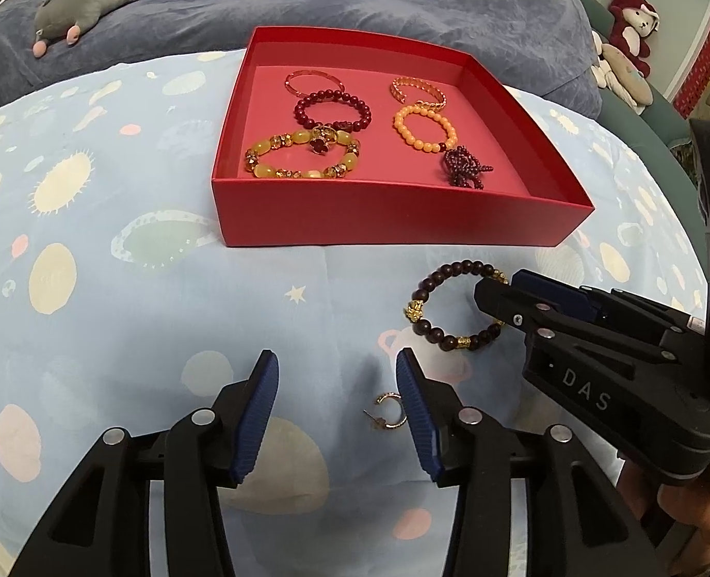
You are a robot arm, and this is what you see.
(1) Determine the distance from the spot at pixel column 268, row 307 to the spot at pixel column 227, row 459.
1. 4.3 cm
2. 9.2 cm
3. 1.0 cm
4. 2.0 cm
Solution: 2
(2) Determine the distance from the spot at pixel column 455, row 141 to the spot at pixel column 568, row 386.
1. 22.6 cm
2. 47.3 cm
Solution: 1
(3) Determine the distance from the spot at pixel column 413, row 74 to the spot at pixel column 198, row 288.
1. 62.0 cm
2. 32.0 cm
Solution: 2
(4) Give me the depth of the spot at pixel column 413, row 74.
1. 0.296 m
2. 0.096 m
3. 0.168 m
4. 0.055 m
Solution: 1
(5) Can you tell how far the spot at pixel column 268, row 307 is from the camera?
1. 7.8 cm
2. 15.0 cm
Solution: 2
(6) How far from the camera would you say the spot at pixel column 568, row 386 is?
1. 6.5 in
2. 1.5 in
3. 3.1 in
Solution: 3
